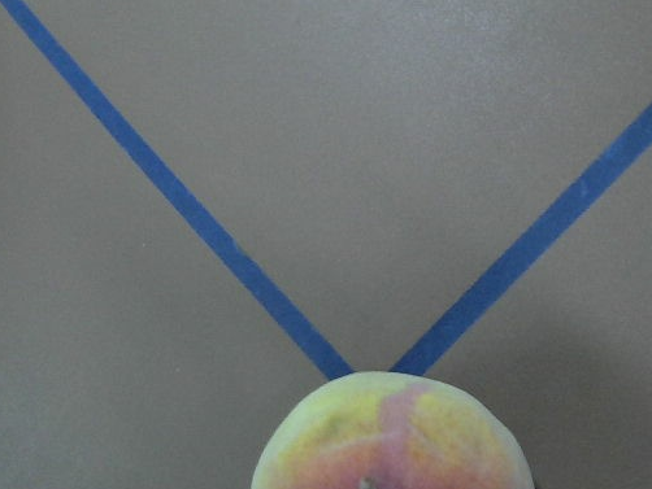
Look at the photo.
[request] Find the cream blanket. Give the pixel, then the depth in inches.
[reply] not visible
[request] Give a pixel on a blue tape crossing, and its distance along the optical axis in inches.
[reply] (x=409, y=358), 8.6 inches
